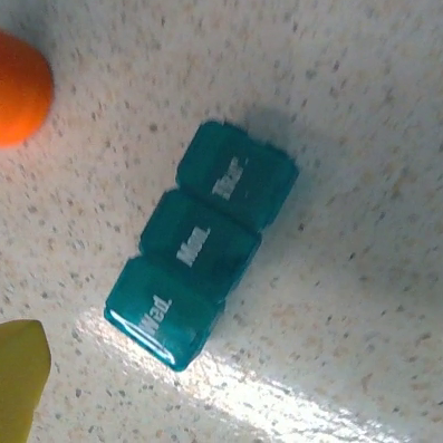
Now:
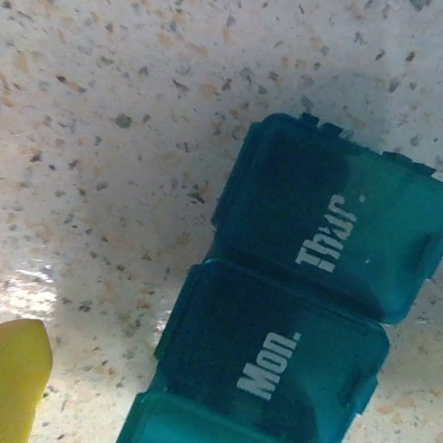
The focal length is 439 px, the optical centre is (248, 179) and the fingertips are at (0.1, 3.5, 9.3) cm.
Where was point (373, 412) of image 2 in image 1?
[270, 316]
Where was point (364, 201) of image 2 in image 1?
[248, 161]
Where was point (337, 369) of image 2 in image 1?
[229, 258]
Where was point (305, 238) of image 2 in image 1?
[217, 178]
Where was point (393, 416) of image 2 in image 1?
[281, 320]
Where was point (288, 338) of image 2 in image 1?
[204, 231]
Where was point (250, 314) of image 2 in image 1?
[186, 222]
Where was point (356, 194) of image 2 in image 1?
[244, 158]
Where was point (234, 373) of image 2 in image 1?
[176, 248]
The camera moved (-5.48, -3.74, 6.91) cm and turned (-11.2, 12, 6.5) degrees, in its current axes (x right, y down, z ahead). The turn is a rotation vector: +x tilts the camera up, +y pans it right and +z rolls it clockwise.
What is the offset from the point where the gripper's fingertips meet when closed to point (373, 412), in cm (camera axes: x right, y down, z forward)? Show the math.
Same point in image 1: (270, 316)
Lens distortion: small
Without the rotation = (270, 316) rotated by (11.2, -12, -6.5) degrees = (189, 229)
Shift in x = 189 − 373 = -184 px
Pixels from centre = 189 − 248 = -59 px
Depth = (focal length × move right − pixels from centre × move ahead) ÷ shift = (439 × (-5.48) − (-59) × 6.91) ÷ (-184) = (-2405.72 − (-407.69)) ÷ (-184) = -1998.03 ÷ (-184) = 10.9 cm
Right of the camera = (x − centre x) × depth ÷ focal length = (373 − 248) × 10.9 ÷ 439 = 3.1 cm
Down from the camera = (y − centre y) × depth ÷ focal length = (412 − 179) × 10.9 ÷ 439 = 5.8 cm
From the fingertips = (right, down, depth) − fingertips = (3.1, 5.8, 10.9) − (0.1, 3.5, 9.3) = (3.0, 2.3, 1.6) cm
Is that point where the fingertips would close? no
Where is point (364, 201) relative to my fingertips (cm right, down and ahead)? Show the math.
Same point in image 1: (248, 161)
Lens distortion: small
Without the rotation = (248, 161) rotated by (11.2, -12, -6.5) degrees = (146, 77)
Shift in x = 146 − 364 = -218 px
Pixels from centre = 146 − 248 = -102 px
Depth = (focal length × move right − pixels from centre × move ahead) ÷ shift = (439 × (-5.48) − (-102) × 6.91) ÷ (-218) = (-2405.72 − (-704.82)) ÷ (-218) = -1700.9 ÷ (-218) = 7.8 cm
Right of the camera = (x − centre x) × depth ÷ focal length = (364 − 248) × 7.8 ÷ 439 = 2.1 cm
Down from the camera = (y − centre y) × depth ÷ focal length = (201 − 179) × 7.8 ÷ 439 = 0.4 cm
From the fingertips = (right, down, depth) − fingertips = (2.1, 0.4, 7.8) − (0.1, 3.5, 9.3) = (2.0, -3.1, -1.5) cm
Is that point where the fingertips would close? no
